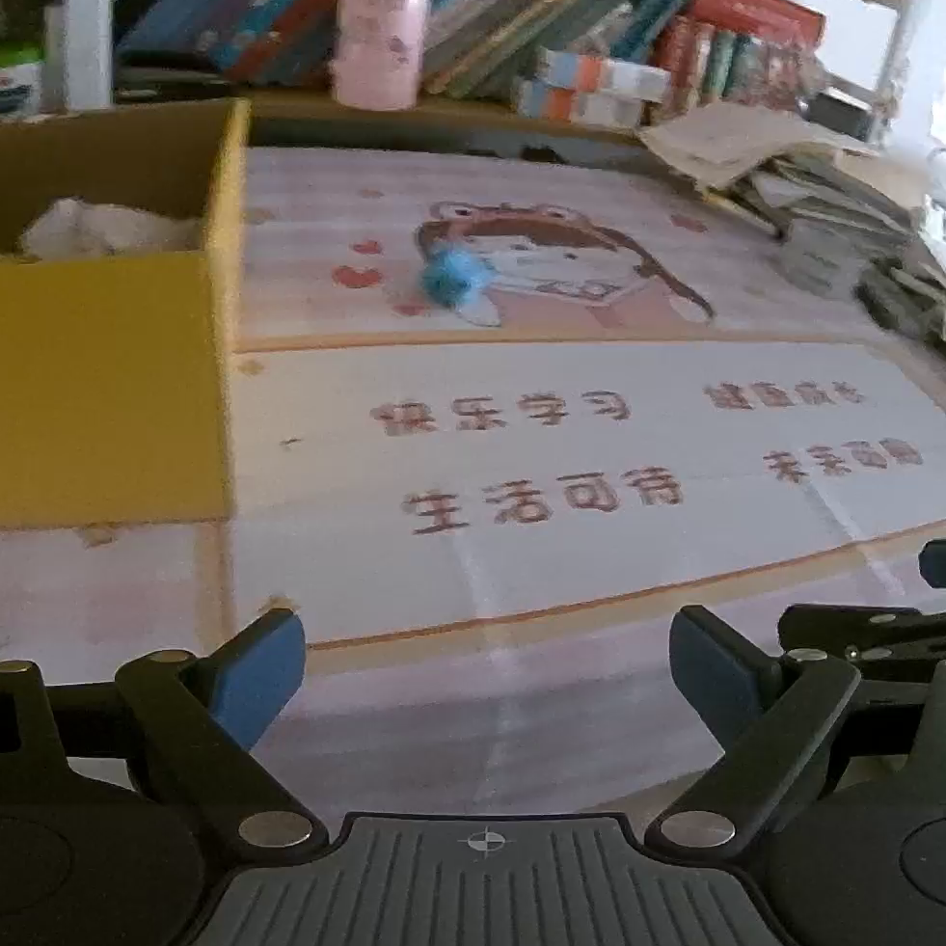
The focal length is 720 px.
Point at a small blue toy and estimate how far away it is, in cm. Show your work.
Pixel: (456, 277)
Opposite edges: (428, 256), (476, 296)
Span in pixels = √((476 − 428)² + (296 − 256)²) = 62 px
Actual span ≈ 3.9 cm
Depth = focal length × actual span / span in pixels = 720 × 3.9 / 62 = 45.3 cm
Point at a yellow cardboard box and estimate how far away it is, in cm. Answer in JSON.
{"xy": [22, 394], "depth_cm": 21.0}
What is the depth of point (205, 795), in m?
0.063
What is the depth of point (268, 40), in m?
0.645
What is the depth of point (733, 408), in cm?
41.0
